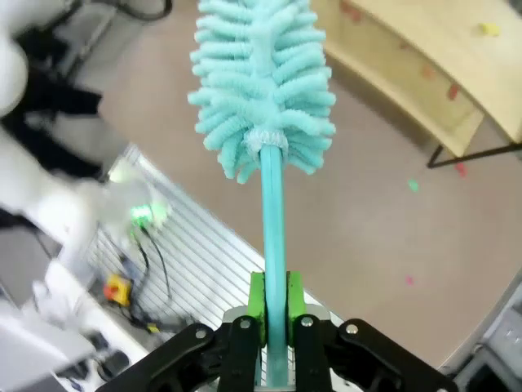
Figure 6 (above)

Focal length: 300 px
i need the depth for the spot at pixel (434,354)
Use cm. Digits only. 59.8
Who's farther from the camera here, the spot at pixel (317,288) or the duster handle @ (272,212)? spot at pixel (317,288)
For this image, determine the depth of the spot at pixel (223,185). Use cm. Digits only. 68.0
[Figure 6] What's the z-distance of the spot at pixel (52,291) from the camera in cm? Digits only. 85.3
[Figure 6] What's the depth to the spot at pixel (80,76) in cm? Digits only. 176.8
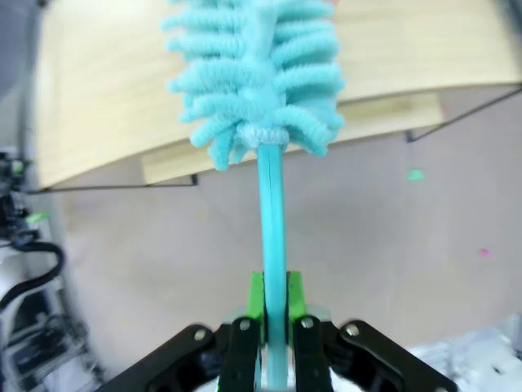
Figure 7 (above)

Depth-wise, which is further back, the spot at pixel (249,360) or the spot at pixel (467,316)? spot at pixel (467,316)
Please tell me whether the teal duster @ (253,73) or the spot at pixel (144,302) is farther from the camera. spot at pixel (144,302)
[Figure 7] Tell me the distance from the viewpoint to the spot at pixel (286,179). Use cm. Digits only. 51.0
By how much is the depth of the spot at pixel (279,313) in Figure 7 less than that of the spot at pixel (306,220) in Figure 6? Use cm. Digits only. 52.8
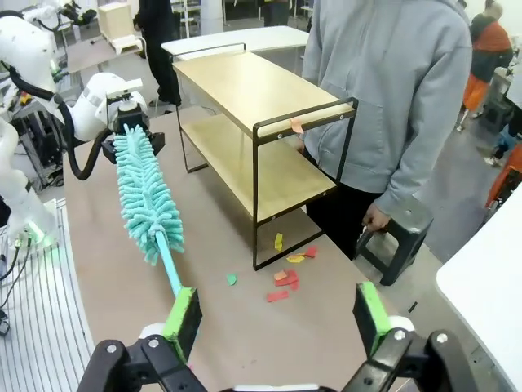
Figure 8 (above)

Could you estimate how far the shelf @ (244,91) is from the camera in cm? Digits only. 51.6
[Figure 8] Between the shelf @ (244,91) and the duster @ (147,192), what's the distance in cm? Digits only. 26.3
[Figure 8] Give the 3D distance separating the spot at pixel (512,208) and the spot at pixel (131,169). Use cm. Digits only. 118.7
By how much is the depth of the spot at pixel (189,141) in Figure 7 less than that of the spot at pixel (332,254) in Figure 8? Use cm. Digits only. 49.0
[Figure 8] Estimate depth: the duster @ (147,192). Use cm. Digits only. 38.7
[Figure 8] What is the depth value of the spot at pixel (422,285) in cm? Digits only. 148.3
